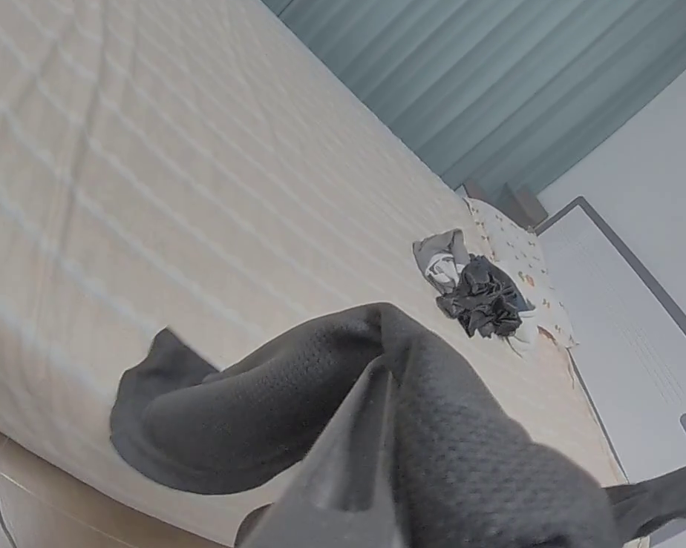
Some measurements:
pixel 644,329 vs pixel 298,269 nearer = pixel 298,269
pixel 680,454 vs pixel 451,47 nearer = pixel 680,454
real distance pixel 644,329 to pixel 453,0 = 1.63m
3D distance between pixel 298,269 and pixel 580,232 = 1.53m
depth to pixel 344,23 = 1.56m
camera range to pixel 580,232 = 1.59m
